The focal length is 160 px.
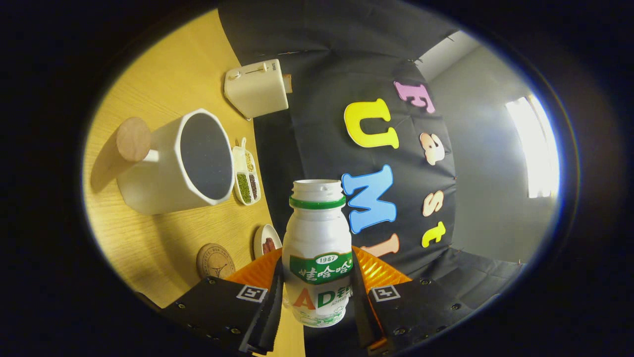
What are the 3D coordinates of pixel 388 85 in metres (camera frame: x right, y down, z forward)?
(0.485, -0.829, 0.891)

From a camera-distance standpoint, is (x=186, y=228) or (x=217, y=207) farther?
(x=217, y=207)

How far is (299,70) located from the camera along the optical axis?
78.9 centimetres

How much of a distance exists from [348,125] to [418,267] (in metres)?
1.175

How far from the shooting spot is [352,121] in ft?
2.739

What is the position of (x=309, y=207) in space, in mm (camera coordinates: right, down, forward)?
(-7, 16, 101)

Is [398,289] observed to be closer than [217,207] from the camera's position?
Yes

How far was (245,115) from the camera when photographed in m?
0.475

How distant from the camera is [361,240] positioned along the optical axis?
852 millimetres

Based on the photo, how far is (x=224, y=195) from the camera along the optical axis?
0.098m

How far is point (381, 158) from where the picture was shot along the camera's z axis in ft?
2.817

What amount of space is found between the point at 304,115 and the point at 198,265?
0.851m

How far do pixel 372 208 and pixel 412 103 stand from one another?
0.931m

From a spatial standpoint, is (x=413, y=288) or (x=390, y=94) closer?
(x=413, y=288)

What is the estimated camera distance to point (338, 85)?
0.829 m

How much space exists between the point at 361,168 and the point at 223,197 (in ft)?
2.621

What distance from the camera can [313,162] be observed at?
0.790 m

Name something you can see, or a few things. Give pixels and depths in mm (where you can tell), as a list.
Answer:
- round wooden coaster [216,260]: 166 mm
- white divided dish [246,178]: 385 mm
- small white plate [267,241]: 378 mm
- bright window [535,148]
- wooden table [148,248]
- big white cup [173,164]
